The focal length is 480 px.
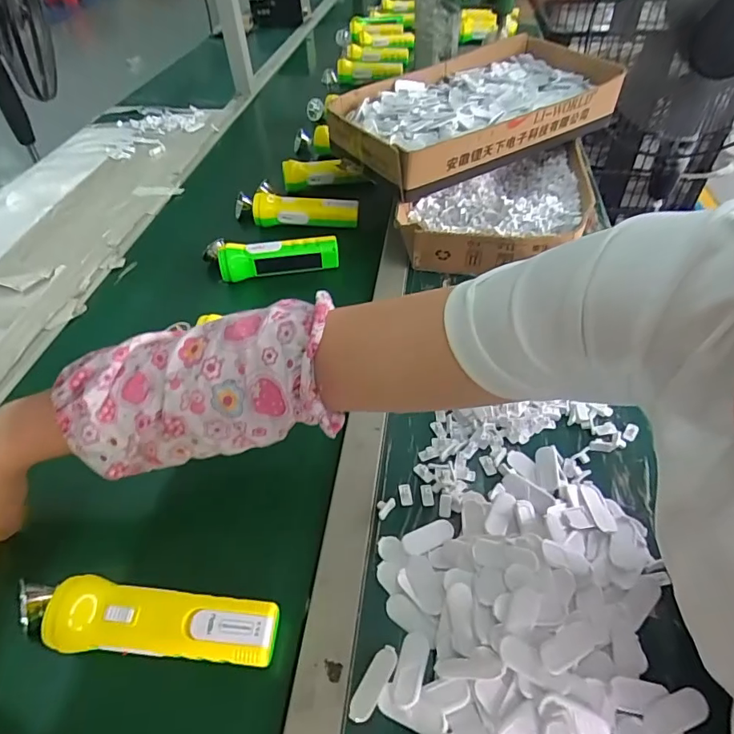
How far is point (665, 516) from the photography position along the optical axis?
304mm

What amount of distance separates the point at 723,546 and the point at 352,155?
2.126 ft

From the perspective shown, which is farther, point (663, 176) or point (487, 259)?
point (663, 176)

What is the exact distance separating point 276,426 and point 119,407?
0.390ft

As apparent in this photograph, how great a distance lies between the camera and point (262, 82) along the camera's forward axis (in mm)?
1362

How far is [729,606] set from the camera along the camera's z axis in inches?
9.99

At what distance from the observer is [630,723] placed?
0.322 metres

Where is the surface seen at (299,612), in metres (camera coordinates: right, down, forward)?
(-0.056, 0.202, 0.397)

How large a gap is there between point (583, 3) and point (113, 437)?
187.2 cm

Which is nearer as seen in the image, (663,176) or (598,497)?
(598,497)

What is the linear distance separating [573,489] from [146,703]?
0.405 metres

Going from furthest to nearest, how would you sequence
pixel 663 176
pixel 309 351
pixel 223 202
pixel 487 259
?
pixel 223 202 > pixel 663 176 > pixel 487 259 > pixel 309 351

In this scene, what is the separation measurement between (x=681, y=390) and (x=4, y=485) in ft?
1.554

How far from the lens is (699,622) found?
287 mm

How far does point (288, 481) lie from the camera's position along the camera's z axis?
1.488 ft

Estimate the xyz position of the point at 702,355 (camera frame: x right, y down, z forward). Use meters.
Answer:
(0.155, -0.005, 0.224)

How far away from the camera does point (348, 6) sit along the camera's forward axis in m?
2.232

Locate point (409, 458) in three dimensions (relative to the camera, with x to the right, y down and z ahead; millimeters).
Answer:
(43, 91, 482)

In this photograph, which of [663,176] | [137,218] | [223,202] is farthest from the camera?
[223,202]

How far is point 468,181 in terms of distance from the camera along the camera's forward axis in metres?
0.724

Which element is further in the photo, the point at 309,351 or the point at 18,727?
the point at 18,727

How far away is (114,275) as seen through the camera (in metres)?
0.714

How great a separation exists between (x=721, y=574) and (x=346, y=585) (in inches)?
10.33
